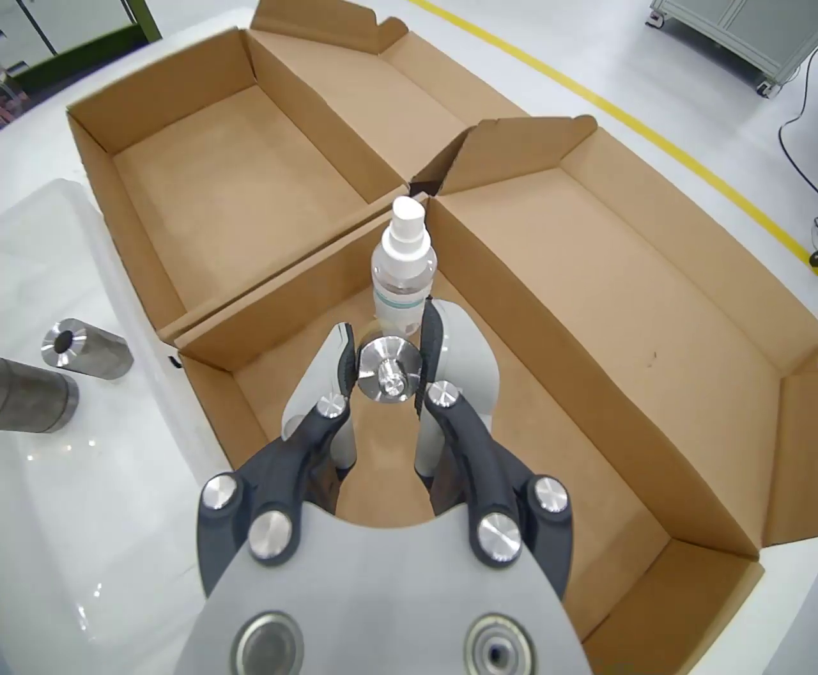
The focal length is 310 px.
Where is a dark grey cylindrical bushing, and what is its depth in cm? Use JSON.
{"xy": [75, 345], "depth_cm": 21.2}
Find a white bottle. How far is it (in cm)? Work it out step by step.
Position in the image: (404, 259)
Endpoints: (372, 256), (433, 274)
Apparent size = √((433 − 372)² + (274 − 256)²) = 64 px
Real size ≈ 3.6 cm
Distance = focal length × real size / apparent size = 310 × 3.6 / 64 = 17.4 cm
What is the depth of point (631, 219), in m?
0.306
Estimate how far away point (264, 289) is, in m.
0.208
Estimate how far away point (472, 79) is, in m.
0.397
